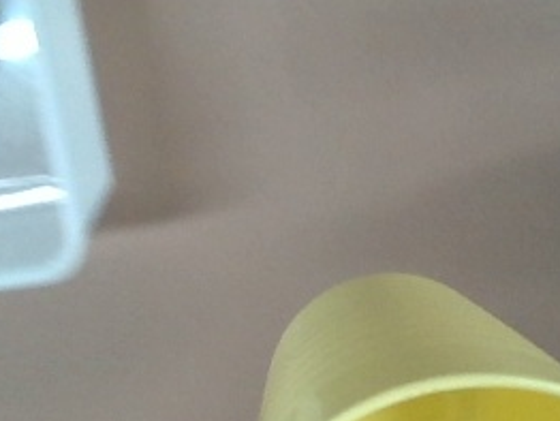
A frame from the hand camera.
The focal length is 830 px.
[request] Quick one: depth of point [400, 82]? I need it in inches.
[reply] 14.5
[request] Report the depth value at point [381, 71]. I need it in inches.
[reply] 14.5
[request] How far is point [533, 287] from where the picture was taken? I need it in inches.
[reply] 15.3
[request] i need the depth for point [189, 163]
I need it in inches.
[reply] 14.9
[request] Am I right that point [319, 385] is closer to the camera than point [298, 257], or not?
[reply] Yes.
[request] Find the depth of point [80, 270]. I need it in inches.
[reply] 15.3
